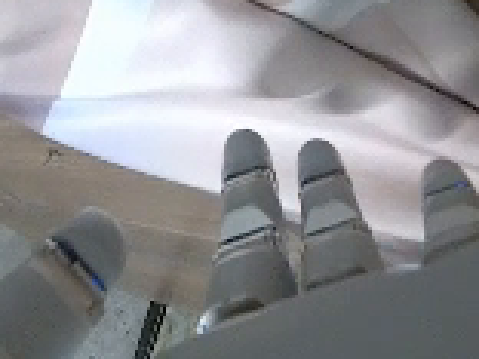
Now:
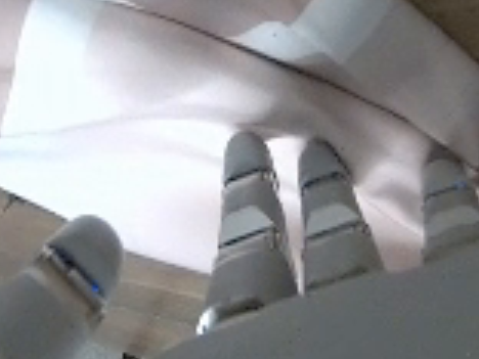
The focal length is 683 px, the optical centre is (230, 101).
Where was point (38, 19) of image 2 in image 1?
out of view
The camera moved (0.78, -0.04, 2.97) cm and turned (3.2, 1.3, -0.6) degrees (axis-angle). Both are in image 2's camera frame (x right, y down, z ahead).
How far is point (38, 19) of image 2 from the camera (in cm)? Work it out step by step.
Match in image 1: out of view, so can't triangulate
Depth ≈ 19.6 cm
